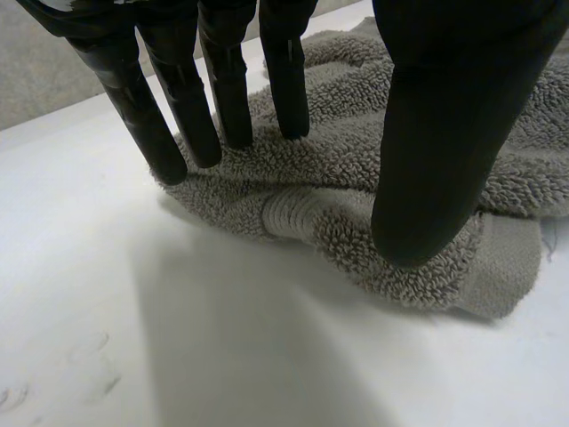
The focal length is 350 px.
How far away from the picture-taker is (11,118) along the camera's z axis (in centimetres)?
55.6

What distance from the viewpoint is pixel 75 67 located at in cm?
56.5

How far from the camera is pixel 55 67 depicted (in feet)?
1.816

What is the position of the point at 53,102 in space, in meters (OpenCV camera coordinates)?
(-0.383, -0.188, 0.572)

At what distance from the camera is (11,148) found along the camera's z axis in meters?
0.479

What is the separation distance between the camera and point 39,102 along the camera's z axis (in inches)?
22.20

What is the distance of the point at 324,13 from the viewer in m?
0.714

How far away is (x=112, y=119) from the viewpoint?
1.620 ft

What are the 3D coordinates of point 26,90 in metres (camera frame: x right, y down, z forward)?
(-0.411, -0.200, 0.549)

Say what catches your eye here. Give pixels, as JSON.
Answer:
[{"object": "towel", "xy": [337, 165]}, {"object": "flat woven band", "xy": [299, 213]}]

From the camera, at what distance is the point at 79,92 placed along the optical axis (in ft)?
1.911
